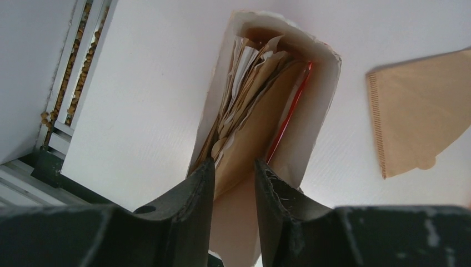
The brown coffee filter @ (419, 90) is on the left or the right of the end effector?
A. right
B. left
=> A
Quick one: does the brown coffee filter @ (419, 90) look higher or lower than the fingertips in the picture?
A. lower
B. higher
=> B
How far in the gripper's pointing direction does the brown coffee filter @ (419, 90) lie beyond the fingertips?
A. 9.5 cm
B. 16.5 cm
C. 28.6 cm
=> A
